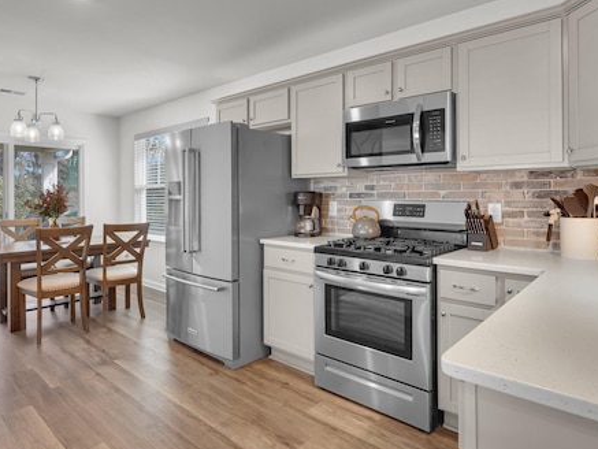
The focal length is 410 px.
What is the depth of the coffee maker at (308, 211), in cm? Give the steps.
Endpoints: (307, 190), (307, 237)
Physical size ≈ 38.2 cm
Apparent size = 237 - 190 = 47 px
Distance from the camera = focal length × physical size / apparent size = 410 × 38.2 / 47 = 333.2 cm
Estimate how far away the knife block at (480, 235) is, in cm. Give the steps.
Endpoints: (482, 214), (482, 250)
Physical size ≈ 21.3 cm
Apparent size = 250 - 214 = 36 px
Distance from the camera = focal length × physical size / apparent size = 410 × 21.3 / 36 = 242.6 cm
